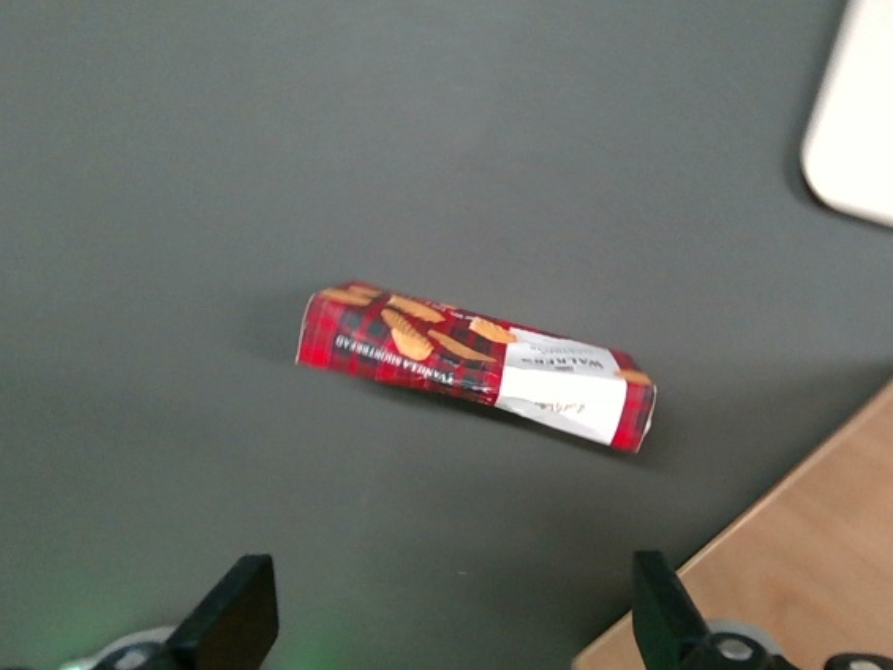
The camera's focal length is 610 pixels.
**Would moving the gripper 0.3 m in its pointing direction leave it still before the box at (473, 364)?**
No.

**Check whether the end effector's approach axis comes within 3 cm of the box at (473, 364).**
Yes.

